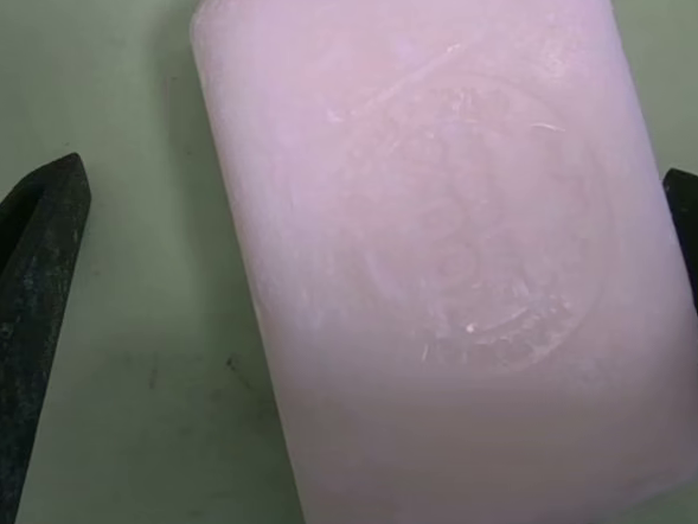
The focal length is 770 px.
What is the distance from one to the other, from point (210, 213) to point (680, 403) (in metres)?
0.076

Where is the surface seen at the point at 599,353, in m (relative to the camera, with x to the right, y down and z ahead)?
(0.034, 0.012, 0.105)

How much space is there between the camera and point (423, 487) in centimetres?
10.3

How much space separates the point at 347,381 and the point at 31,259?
43mm

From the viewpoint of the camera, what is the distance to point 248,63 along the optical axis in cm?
10.2

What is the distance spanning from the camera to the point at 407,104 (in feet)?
0.339

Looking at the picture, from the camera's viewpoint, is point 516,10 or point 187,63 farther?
point 187,63

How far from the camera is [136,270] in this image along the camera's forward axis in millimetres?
126

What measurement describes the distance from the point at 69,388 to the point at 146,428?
14 millimetres

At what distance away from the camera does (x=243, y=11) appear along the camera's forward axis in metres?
0.103

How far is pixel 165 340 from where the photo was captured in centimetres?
12.6

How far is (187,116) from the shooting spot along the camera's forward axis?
0.418 feet

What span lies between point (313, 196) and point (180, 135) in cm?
3.7

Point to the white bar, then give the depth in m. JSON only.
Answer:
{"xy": [447, 245], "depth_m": 0.104}

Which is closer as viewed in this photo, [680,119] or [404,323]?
[404,323]

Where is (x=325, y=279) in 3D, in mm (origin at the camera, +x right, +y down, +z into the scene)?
(-3, 2, 102)

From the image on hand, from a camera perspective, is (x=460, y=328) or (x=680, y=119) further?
(x=680, y=119)

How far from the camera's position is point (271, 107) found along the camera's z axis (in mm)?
102
